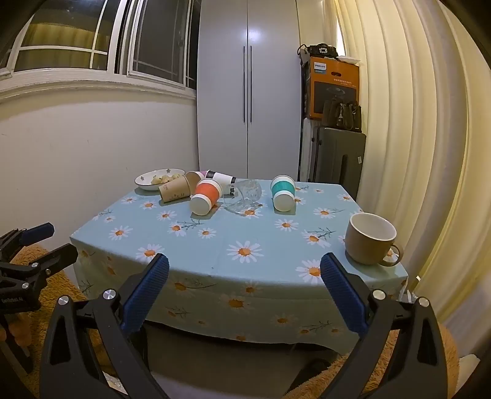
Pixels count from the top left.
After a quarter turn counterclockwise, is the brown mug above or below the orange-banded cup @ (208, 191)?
above
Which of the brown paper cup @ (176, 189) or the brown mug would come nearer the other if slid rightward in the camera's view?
the brown paper cup
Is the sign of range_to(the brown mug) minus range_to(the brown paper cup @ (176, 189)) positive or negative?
negative
